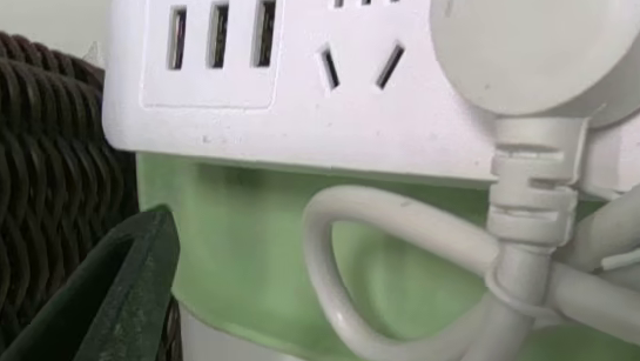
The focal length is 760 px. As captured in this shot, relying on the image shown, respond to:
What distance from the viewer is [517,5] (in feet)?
0.33

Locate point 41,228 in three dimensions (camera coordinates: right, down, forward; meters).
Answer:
(-0.068, 0.012, 0.195)

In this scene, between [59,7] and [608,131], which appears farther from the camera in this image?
[59,7]

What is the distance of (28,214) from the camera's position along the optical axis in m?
0.19

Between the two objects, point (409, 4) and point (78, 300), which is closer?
point (78, 300)

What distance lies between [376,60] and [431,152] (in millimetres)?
20

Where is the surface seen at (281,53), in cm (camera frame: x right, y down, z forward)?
(-0.7, -2.4, 14.9)

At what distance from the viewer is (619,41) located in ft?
0.30

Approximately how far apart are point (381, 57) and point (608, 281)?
0.191 feet

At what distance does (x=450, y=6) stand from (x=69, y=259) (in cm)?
13.3

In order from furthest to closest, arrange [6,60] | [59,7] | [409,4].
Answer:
[59,7]
[6,60]
[409,4]

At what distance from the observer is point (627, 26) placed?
0.299 feet

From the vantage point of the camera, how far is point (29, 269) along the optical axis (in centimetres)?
19.1

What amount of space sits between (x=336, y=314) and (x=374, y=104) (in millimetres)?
54

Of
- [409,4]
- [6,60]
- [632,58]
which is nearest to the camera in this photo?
[632,58]

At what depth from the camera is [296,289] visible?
0.19 m

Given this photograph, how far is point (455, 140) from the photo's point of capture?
0.402ft

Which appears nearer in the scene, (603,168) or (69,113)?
(603,168)

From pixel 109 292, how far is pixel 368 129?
5.5 centimetres

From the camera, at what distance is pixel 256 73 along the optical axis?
0.15m

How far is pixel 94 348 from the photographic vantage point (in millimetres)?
90

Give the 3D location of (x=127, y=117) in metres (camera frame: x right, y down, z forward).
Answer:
(-0.044, -0.014, 0.182)

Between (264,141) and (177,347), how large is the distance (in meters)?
0.11
